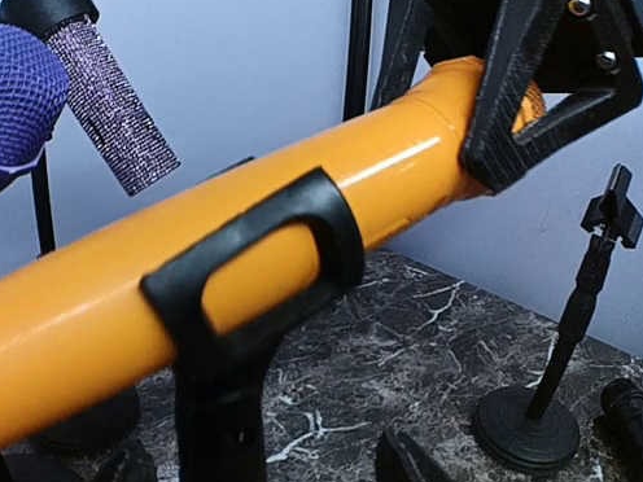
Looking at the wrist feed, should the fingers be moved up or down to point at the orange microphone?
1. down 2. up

2

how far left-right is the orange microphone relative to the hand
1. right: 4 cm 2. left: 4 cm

2

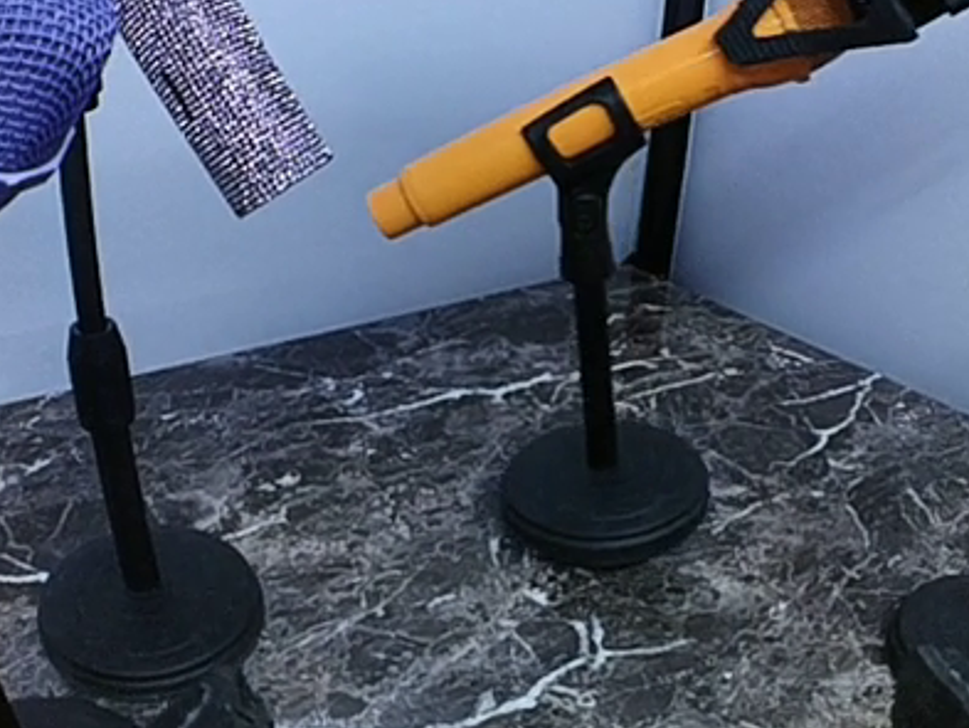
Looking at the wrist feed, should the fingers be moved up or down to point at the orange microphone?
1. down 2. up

2

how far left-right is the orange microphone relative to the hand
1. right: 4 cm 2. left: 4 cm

1

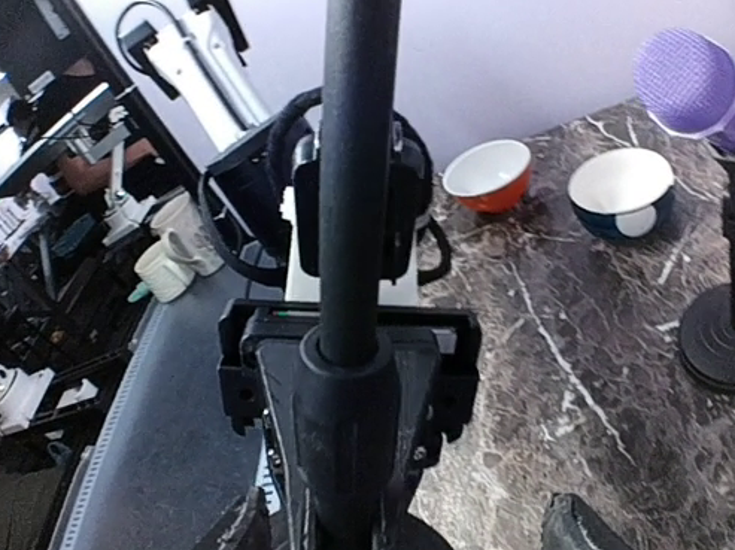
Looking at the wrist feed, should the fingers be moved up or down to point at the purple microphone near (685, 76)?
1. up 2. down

1

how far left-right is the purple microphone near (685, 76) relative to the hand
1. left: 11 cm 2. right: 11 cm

2

